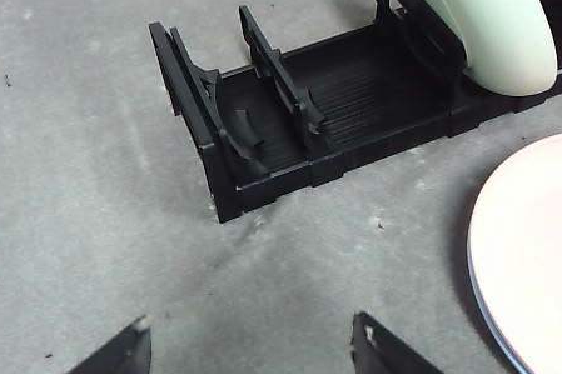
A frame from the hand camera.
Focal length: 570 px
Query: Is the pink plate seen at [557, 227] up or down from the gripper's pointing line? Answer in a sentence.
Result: In gripper coordinates, the vertical direction toward the pink plate seen at [557, 227] is down.
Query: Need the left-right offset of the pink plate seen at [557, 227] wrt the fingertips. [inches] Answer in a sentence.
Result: The sideways correction needed to align the end effector with the pink plate seen at [557, 227] is 7.3in right.
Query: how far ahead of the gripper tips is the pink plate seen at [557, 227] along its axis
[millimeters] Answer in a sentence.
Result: Along the tool axis, the pink plate seen at [557, 227] sits beyond the tool tip by 215mm.
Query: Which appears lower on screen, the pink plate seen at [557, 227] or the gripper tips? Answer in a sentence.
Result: The gripper tips are lower in the camera image.
